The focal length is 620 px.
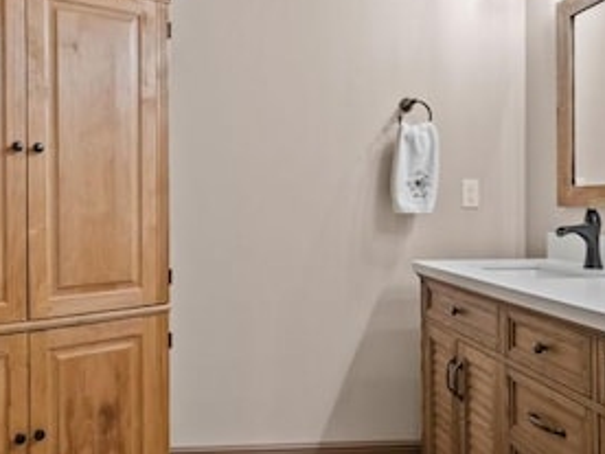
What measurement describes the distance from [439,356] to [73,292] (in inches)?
47.1

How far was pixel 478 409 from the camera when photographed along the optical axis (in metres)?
1.85

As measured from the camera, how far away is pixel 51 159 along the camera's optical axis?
5.63 ft

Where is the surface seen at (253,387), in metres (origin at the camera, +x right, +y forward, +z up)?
(-0.20, 2.41, -0.62)

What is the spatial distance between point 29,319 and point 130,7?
3.30ft

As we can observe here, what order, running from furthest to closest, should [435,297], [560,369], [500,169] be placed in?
[500,169] > [435,297] > [560,369]

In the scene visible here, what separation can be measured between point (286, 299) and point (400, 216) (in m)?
0.55

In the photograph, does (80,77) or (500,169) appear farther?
(500,169)

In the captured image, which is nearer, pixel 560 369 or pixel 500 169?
pixel 560 369

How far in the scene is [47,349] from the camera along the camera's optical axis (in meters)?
1.72

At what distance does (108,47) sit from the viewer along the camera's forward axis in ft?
6.03

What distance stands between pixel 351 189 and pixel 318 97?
1.25 ft

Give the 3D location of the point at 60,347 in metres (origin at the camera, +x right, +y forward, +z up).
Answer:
(-0.72, 1.74, -0.36)

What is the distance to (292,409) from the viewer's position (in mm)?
2443

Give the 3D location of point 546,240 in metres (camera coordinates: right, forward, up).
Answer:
(0.89, 2.48, -0.05)

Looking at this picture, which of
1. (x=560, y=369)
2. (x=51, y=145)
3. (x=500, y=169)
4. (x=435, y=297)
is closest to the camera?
(x=560, y=369)

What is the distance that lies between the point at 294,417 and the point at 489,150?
4.30 ft

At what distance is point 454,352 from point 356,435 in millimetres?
717

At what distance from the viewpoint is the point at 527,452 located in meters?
1.58

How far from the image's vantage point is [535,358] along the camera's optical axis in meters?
1.54

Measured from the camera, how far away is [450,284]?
6.61ft

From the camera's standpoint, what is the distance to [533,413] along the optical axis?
5.09 feet
